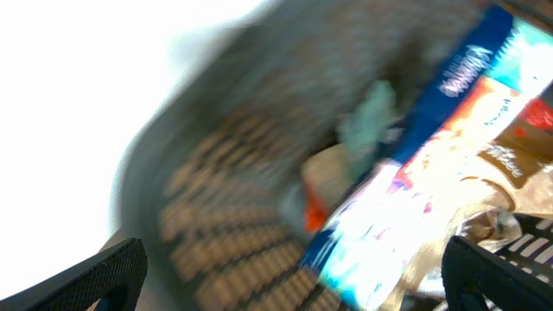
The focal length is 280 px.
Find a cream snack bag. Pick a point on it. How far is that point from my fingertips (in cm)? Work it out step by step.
Where the fingertips would meet: pixel (275, 255), depth ≈ 9.5 cm
Cream snack bag: pixel (386, 219), depth ≈ 23.9 cm
Forward = object depth - fingertip depth = 23.9 - 9.5 = 14.4 cm
Right of the fingertips ≈ 9.3 cm
Down from the fingertips ≈ 2.1 cm
Total distance = √(forward² + right² + down²) = √(14.4² + 9.3² + 2.1²) = 17.3 cm
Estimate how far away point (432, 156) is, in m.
0.234
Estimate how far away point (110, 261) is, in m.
0.080
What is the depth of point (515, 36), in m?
0.223
